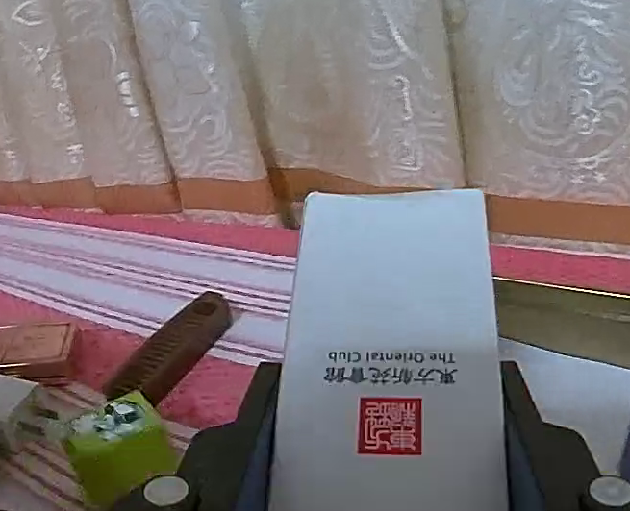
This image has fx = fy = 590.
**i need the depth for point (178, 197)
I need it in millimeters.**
504 mm

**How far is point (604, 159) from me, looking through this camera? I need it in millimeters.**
355 mm

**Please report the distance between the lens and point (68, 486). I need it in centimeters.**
23.7 cm

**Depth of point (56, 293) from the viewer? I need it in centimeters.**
40.6 cm

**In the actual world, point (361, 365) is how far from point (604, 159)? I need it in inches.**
12.6 in

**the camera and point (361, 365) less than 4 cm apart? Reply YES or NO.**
NO

